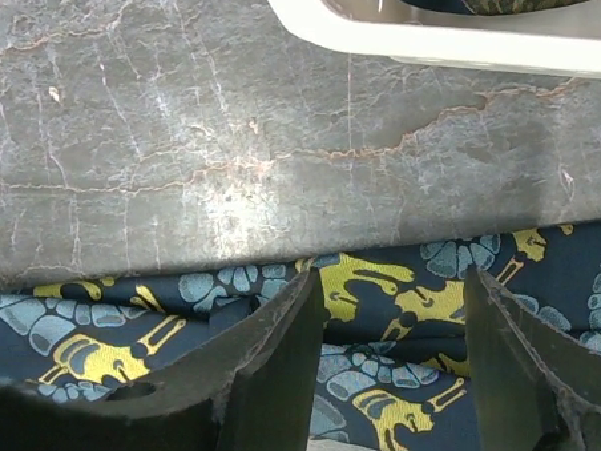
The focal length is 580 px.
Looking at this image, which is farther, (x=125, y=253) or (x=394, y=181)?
(x=125, y=253)

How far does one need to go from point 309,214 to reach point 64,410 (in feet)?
0.512

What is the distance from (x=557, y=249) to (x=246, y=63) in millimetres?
119

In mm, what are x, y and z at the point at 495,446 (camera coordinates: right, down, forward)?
(34, 38, 95)

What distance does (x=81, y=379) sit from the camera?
213 mm

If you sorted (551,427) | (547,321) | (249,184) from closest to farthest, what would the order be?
1. (551,427)
2. (547,321)
3. (249,184)

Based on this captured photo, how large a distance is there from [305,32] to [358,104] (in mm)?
84

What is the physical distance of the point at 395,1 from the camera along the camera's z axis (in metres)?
0.165

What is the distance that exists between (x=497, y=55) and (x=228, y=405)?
7.2 cm

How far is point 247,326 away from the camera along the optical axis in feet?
0.357

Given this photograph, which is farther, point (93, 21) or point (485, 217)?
point (93, 21)

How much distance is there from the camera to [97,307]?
206 mm

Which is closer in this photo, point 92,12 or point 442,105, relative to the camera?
point 442,105

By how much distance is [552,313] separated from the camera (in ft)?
0.580

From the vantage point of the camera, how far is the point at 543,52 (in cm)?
9.4

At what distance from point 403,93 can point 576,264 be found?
0.078 m

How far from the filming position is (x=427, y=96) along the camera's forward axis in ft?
0.594

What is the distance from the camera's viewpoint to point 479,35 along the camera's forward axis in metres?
0.097

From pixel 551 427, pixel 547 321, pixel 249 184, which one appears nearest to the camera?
pixel 551 427

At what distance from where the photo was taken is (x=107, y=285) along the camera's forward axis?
0.212m

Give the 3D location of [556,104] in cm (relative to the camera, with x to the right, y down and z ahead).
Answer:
(8.1, -3.8, 17.0)

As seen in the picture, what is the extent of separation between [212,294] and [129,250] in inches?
1.51

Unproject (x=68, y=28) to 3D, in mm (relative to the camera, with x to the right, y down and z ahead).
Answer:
(-78, -68, 211)
